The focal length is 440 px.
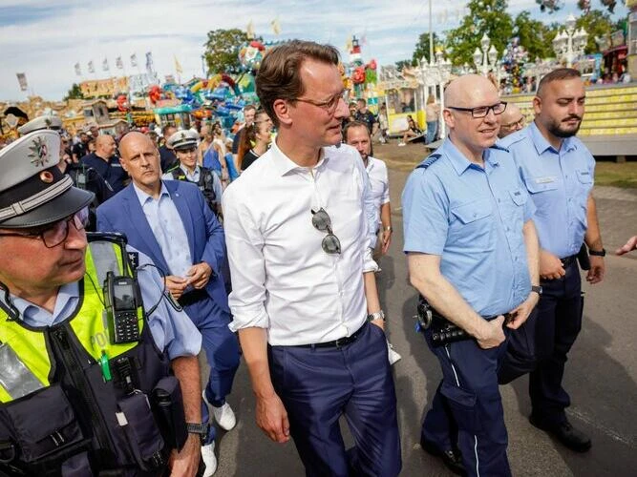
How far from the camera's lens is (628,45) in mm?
17828

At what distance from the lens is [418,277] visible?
213 centimetres

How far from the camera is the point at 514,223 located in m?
2.14

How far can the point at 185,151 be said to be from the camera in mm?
4797

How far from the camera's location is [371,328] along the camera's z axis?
2.11m

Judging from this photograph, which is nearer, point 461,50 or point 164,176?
point 164,176

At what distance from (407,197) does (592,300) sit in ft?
11.0

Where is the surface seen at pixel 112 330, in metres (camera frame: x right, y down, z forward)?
(-0.64, 0.28, 1.37)

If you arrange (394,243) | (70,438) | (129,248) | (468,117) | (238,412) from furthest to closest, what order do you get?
(394,243)
(238,412)
(468,117)
(129,248)
(70,438)

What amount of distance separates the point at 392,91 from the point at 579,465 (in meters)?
23.1

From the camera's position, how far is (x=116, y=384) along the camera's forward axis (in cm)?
137

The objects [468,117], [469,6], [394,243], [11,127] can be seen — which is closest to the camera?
[468,117]

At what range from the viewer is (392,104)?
23812 mm

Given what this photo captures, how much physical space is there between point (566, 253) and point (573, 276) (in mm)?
145

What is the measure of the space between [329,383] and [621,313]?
359 centimetres

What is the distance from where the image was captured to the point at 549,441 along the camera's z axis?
9.16ft

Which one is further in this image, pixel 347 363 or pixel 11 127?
pixel 11 127

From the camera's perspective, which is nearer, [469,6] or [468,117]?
[468,117]

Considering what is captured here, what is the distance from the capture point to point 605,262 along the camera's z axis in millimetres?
5273

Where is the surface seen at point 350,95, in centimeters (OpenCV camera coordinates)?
(208, -913, 2842)

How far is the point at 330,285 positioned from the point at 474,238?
28.6 inches

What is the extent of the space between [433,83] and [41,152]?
2085cm

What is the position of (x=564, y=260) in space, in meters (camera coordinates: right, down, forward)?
(1.47, 0.13, 2.65)
